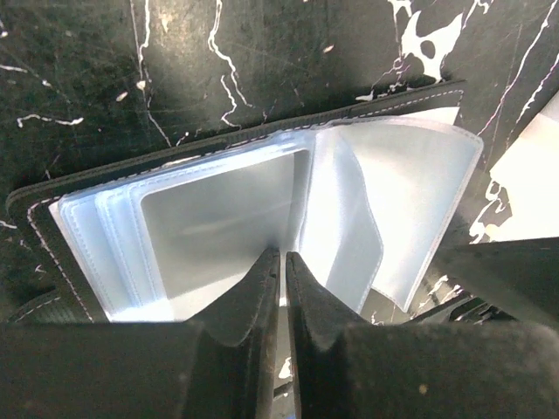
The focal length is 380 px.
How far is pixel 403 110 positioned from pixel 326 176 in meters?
0.038

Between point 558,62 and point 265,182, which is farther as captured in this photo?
point 558,62

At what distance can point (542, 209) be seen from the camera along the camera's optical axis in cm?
18.8

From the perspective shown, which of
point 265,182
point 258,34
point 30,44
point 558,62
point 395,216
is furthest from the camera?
point 558,62

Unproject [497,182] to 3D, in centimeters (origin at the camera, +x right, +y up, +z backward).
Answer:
(13.5, 1.6, -23.0)

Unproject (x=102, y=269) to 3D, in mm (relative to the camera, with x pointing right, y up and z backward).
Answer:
(-53, -18, -113)

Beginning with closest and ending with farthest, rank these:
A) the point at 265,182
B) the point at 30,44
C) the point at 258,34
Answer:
the point at 30,44
the point at 258,34
the point at 265,182

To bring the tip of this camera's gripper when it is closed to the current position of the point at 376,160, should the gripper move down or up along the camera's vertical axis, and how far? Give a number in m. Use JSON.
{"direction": "up", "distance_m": 0.037}

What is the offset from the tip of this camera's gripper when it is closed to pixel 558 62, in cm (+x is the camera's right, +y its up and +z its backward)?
(13.3, 9.0, -2.7)

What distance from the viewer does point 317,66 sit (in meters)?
0.114

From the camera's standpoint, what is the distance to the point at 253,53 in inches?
3.98

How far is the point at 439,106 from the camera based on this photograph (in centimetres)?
14.7

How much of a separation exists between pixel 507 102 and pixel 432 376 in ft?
0.613

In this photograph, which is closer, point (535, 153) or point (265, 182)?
point (265, 182)

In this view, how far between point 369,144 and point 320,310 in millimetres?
70

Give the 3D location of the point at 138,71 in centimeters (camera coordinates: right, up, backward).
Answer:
(-3.3, 3.3, -9.0)

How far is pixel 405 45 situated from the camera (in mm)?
125

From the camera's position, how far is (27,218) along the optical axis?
9.7 cm

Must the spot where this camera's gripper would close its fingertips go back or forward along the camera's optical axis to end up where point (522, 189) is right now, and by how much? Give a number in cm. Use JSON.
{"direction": "forward", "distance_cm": 4.9}

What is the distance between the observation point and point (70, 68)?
83 millimetres

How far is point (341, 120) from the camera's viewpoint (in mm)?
125

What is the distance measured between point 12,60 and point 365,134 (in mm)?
100

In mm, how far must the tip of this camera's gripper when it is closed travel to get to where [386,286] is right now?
56

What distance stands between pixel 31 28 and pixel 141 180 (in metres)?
0.041

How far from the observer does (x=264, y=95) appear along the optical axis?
11.1 centimetres

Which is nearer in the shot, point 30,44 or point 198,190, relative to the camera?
point 30,44
